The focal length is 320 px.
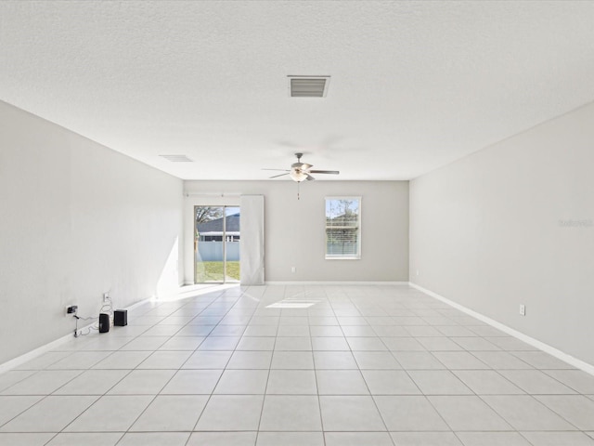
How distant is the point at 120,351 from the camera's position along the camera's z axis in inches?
144

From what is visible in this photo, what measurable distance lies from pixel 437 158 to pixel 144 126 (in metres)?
4.56

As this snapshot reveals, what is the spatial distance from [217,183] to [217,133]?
13.4ft

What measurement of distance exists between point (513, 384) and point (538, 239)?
1762mm

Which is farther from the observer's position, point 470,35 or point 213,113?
point 213,113

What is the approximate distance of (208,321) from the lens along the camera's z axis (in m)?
4.82

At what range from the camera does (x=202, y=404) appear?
2.55 metres

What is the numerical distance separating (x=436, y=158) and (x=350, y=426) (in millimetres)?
4552

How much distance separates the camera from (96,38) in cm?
199

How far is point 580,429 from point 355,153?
4.01 meters

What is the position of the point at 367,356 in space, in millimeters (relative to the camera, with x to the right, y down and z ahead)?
(776, 1475, 3508)

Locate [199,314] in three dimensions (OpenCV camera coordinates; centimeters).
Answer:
(-162, 151, 523)

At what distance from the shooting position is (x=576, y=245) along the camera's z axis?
127 inches

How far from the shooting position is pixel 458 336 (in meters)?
4.15

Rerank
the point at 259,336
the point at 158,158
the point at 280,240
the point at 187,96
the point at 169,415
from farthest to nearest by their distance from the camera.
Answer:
1. the point at 280,240
2. the point at 158,158
3. the point at 259,336
4. the point at 187,96
5. the point at 169,415

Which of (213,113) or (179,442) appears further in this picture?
(213,113)

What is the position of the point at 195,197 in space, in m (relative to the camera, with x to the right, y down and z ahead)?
(-2.56, -0.64, 7.98)

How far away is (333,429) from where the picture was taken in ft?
7.33

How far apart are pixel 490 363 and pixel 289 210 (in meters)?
5.47

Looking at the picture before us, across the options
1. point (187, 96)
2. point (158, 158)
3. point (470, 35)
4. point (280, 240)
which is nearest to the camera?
point (470, 35)

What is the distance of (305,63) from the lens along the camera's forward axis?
2299 millimetres

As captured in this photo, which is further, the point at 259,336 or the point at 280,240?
the point at 280,240

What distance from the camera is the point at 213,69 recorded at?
2379 mm
